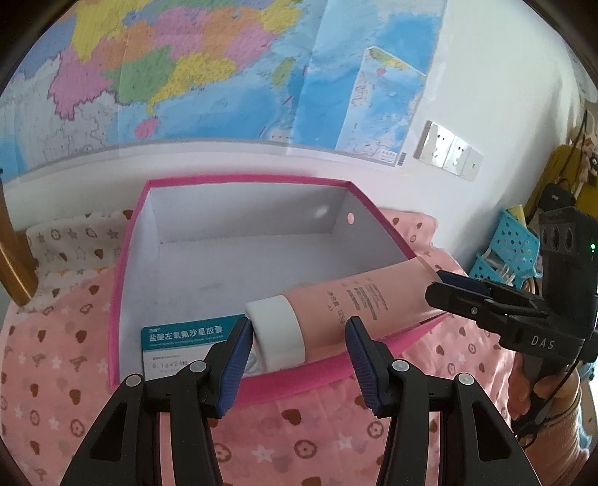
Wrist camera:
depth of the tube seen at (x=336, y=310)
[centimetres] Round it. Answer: It's roughly 13 cm from the lens.
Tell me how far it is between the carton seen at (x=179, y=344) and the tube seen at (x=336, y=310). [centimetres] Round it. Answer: Approximately 14 cm.
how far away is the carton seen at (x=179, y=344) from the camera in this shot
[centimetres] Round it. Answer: 17 cm or so.
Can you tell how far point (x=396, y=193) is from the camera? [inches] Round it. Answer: Maybe 17 in.
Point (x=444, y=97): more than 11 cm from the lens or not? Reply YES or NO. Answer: YES
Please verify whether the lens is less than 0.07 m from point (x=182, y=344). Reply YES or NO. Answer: NO
